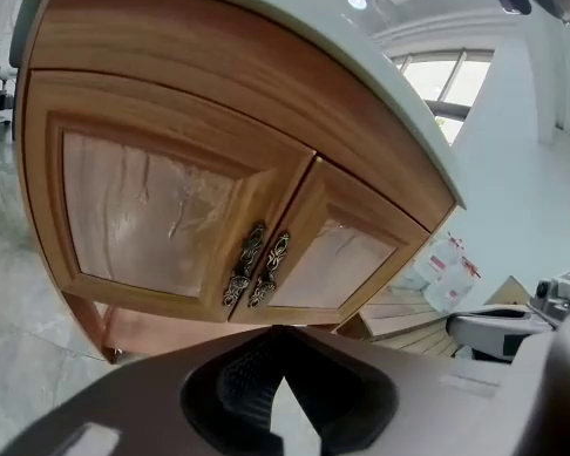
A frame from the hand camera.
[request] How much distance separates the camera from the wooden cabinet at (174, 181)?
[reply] 12.7 cm
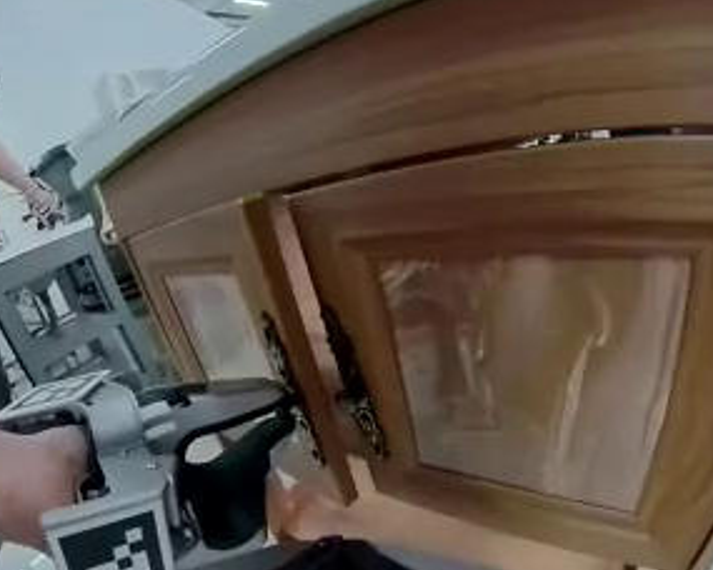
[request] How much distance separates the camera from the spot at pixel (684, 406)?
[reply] 15.7 cm
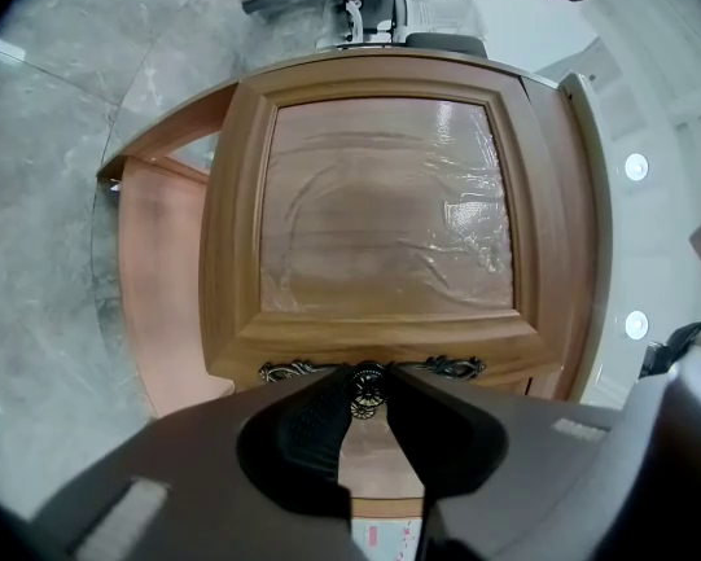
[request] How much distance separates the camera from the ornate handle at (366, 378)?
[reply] 9.7 cm
